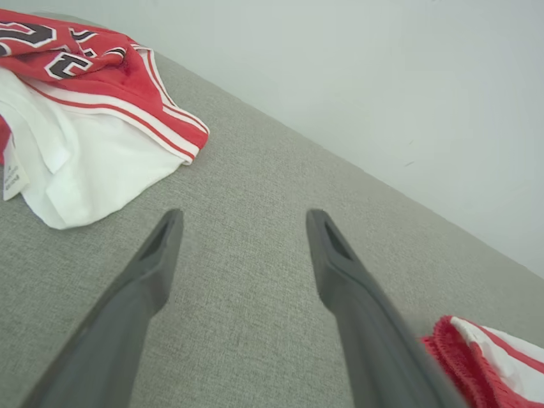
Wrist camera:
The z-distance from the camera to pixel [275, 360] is 19 centimeters.
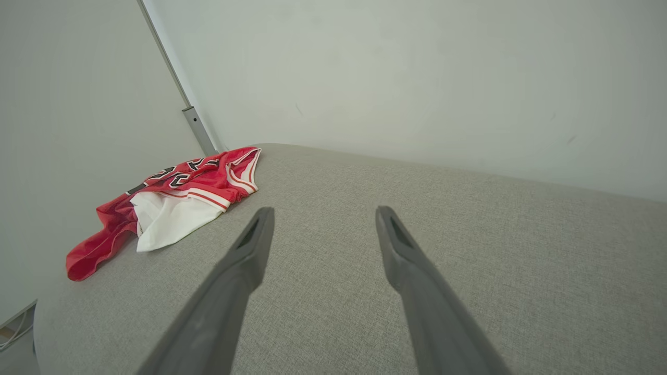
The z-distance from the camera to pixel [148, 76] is 80 centimeters.
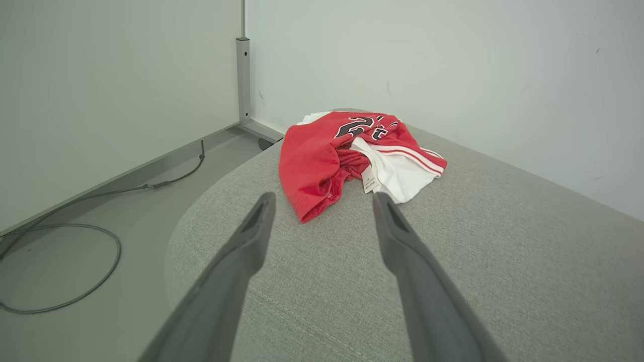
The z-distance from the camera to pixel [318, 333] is 21 centimeters.
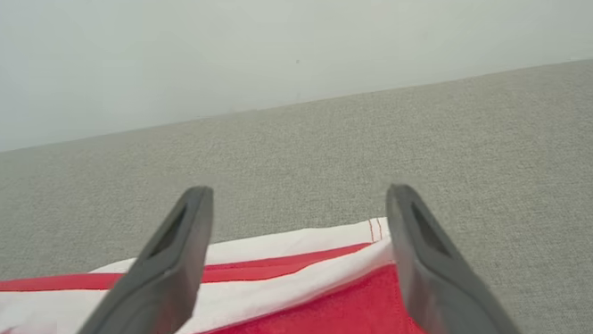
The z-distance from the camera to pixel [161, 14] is 58 centimeters.
